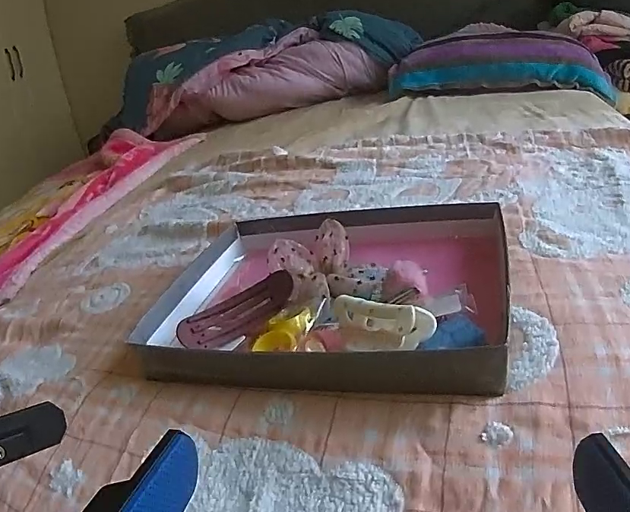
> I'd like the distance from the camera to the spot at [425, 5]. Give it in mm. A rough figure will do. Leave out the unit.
1829
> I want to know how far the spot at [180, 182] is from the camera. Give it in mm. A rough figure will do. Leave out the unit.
903
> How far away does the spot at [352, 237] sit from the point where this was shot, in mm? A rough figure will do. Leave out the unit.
503
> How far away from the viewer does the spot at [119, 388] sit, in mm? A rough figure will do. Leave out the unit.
373
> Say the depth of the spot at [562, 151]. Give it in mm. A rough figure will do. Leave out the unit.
655
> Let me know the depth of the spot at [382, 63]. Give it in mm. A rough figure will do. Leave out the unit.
1368
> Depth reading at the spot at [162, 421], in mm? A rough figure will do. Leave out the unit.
326
